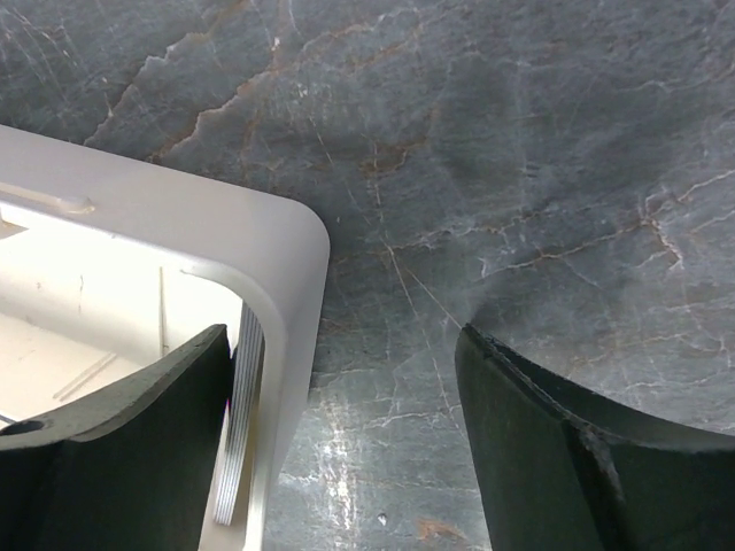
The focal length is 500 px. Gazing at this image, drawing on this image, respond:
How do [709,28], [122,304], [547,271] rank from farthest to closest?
[122,304] > [547,271] > [709,28]

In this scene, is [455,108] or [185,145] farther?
[185,145]

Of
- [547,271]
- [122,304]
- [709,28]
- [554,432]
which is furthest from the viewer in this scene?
[122,304]

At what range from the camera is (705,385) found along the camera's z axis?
0.14m

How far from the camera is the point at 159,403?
88 mm

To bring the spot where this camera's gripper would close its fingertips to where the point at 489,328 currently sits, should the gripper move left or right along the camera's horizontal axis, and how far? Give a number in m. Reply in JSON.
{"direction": "right", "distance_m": 0.045}

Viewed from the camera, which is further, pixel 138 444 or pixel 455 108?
pixel 455 108

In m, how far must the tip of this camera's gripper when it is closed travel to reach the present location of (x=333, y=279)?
0.02

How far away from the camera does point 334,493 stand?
20.5 cm

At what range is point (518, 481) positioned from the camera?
9.4cm

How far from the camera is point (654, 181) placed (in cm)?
12.5

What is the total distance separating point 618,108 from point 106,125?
15.2cm

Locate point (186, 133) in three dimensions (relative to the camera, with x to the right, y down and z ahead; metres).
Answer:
(-0.057, -0.044, 0.153)

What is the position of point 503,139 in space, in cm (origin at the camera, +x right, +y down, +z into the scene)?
(3.5, -3.5, 13.0)

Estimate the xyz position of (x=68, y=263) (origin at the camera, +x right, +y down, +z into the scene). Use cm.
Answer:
(-11.4, -0.5, 18.3)

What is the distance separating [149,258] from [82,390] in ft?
0.34

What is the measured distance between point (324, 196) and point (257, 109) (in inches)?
1.25

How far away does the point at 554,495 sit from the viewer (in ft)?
0.26

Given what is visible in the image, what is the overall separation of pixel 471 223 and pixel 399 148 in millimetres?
29

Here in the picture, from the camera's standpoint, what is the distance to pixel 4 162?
0.14 meters

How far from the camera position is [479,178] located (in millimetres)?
135

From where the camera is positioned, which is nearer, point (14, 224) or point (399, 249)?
point (14, 224)

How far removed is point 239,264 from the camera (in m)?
0.11

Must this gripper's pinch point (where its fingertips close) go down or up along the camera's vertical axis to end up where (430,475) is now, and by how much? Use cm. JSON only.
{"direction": "down", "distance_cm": 5.8}

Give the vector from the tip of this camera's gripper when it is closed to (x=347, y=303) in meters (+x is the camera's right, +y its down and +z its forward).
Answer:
(0.001, -0.008, 0.014)

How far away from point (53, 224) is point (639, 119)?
140 millimetres

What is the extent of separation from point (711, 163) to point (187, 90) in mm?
141
